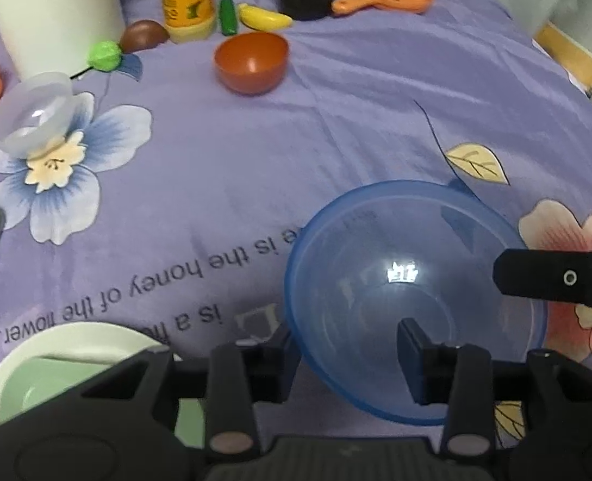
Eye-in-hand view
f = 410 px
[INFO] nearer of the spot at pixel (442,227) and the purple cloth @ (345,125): spot at pixel (442,227)
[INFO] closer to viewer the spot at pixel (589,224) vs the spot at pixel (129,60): spot at pixel (589,224)
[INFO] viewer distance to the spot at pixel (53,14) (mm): 296
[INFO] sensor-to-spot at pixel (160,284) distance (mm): 245
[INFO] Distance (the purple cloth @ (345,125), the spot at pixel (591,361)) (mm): 259
